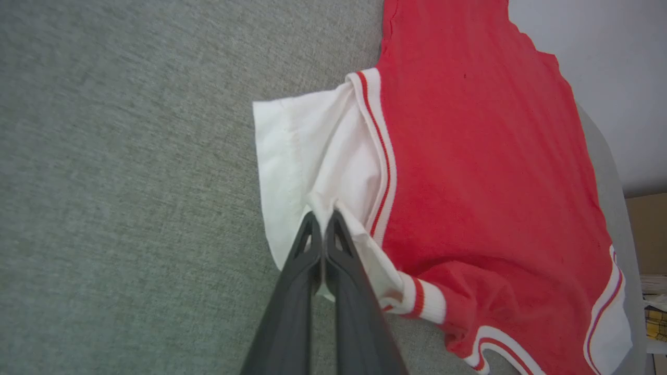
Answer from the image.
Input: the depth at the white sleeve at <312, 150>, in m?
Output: 0.120 meters or so.
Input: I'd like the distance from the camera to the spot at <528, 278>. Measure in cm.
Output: Somewhere near 18.9 centimeters.
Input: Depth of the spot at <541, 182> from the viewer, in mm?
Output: I'd estimate 221 millimeters.
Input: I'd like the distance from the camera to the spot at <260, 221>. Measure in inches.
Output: Somewhere near 4.5 inches.
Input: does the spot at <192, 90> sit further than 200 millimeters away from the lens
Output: no
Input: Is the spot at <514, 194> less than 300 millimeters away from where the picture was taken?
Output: yes
